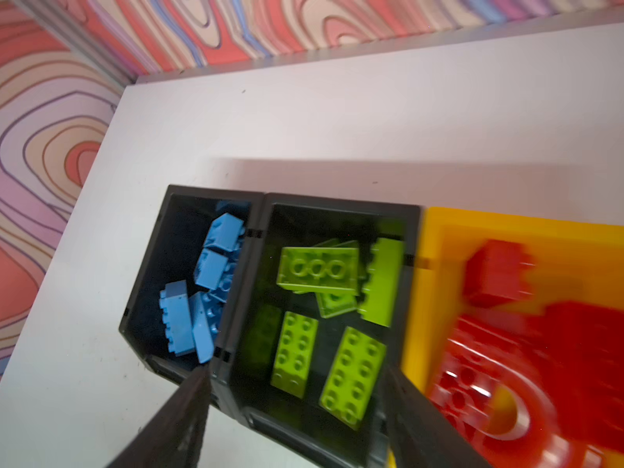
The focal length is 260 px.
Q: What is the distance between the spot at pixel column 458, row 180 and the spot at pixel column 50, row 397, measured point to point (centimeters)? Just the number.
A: 58.0
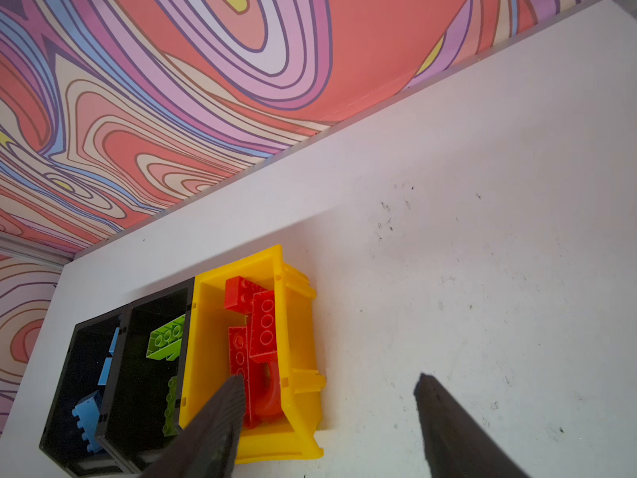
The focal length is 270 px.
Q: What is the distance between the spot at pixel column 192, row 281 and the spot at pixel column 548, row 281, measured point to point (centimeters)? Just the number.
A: 36.2
